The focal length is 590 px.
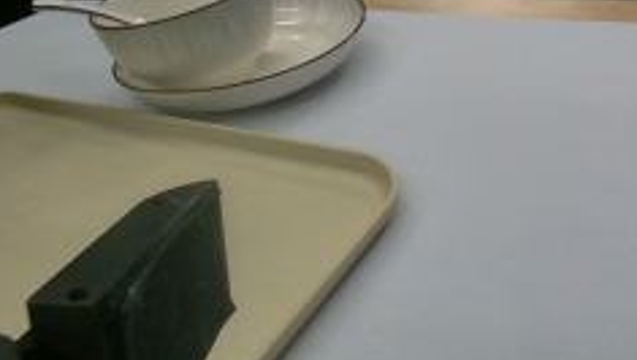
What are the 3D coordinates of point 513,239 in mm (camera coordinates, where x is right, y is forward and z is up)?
(82, 239, -25)

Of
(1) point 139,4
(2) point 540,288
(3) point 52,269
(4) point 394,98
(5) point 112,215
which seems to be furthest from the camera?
(1) point 139,4

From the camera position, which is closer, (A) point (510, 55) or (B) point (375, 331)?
(B) point (375, 331)

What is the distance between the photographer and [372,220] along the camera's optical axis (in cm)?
25.4

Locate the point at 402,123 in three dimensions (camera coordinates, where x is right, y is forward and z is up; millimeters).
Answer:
(50, 346, 34)

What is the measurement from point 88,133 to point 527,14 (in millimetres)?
363

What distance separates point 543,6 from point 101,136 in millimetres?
378

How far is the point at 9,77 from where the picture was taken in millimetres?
563

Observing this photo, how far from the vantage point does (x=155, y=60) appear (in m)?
0.377

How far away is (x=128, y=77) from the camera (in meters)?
0.420

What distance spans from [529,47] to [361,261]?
224 mm

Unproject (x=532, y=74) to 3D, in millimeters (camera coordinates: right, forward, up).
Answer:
(135, 357, 67)

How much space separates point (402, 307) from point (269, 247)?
74 millimetres

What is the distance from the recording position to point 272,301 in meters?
0.244

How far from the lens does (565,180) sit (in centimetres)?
26.2

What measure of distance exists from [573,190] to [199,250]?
0.208 m

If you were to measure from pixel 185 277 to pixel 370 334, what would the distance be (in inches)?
5.60

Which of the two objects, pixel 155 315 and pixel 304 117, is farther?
pixel 304 117

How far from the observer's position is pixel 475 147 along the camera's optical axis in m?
0.304

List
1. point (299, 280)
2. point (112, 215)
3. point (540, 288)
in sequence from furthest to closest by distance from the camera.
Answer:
point (112, 215)
point (299, 280)
point (540, 288)

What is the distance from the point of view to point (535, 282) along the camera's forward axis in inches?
8.48

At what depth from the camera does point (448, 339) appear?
0.674 feet

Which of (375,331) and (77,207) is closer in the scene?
(375,331)
